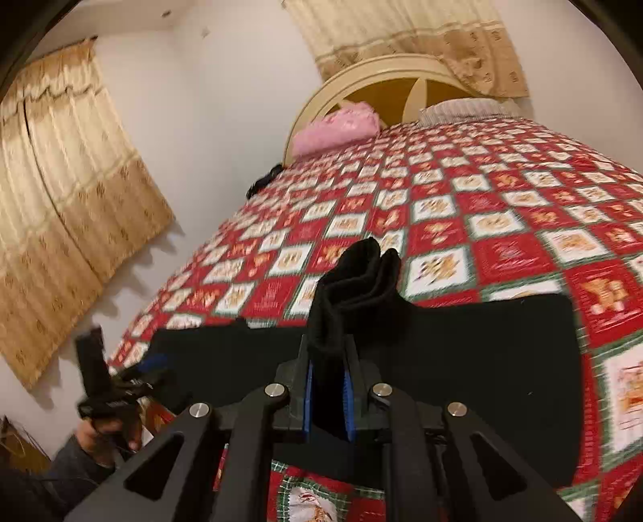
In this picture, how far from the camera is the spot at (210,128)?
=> 179.1 cm
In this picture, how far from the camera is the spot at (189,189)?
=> 164.2 cm
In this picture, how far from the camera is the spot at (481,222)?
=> 30.7 cm
